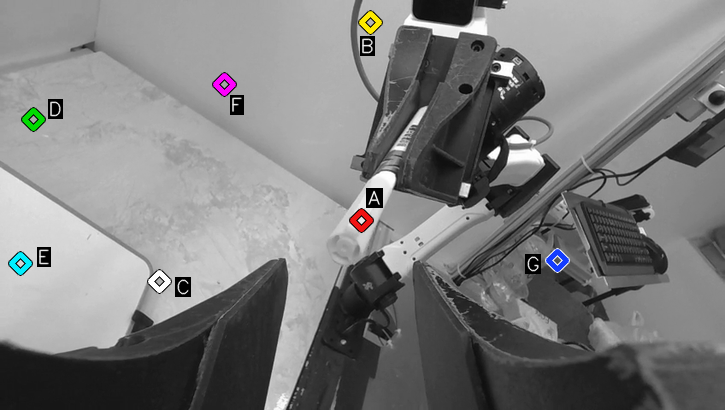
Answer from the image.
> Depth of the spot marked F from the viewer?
830 mm from the camera.
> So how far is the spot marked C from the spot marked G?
They're about 1301 mm apart.
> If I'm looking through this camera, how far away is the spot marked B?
I'd estimate 703 mm.
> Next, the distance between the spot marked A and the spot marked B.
roughly 688 mm
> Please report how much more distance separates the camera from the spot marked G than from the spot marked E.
I'd say 979 mm.
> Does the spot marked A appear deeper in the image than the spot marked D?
No.
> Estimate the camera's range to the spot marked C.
That's 552 mm.
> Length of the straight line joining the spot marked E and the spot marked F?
565 mm or so.
